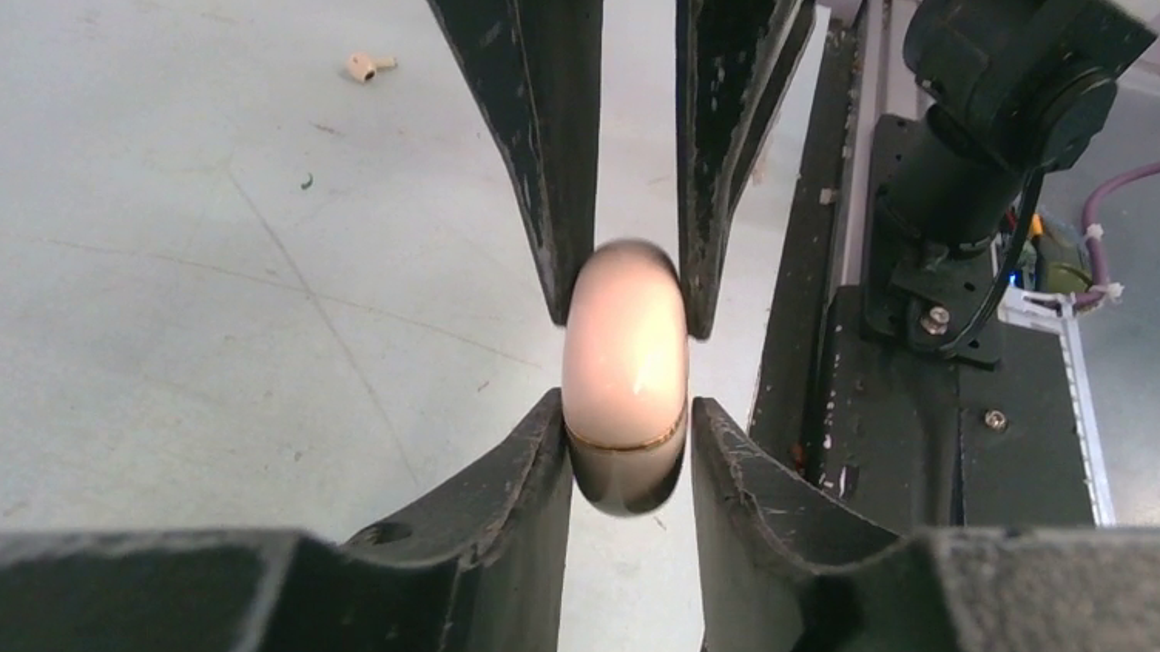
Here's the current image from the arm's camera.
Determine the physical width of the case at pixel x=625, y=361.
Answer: About 0.022 m.
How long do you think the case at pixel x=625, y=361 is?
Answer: About 0.053 m.
